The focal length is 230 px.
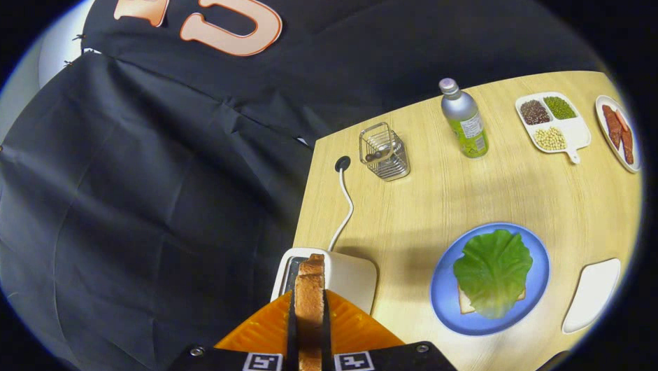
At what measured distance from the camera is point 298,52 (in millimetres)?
574

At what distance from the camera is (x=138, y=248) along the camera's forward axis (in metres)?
0.52

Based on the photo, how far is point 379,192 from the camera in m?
0.53

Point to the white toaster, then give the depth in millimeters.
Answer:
[345, 278], 340 millimeters

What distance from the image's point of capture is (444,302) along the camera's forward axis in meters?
0.30

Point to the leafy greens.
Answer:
[493, 274]

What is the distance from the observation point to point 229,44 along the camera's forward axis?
547 mm

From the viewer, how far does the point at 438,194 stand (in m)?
0.42

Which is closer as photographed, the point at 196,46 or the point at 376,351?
the point at 376,351

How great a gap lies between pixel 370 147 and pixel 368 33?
343 mm

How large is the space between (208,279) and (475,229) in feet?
2.65

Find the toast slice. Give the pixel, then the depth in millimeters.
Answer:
[310, 302], 109 millimeters

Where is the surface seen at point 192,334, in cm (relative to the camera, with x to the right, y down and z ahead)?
(-45.7, 58.0, 51.6)

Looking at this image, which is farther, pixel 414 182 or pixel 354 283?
pixel 414 182

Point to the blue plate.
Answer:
(443, 288)

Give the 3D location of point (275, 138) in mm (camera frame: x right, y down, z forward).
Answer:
(-238, -245, 989)

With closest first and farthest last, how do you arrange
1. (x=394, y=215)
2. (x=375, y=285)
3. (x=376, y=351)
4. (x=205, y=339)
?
(x=376, y=351) → (x=375, y=285) → (x=394, y=215) → (x=205, y=339)

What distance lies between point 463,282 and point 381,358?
319 millimetres

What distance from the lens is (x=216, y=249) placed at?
73.7 cm

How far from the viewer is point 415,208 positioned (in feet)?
1.47

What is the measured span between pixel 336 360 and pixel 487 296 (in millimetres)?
324
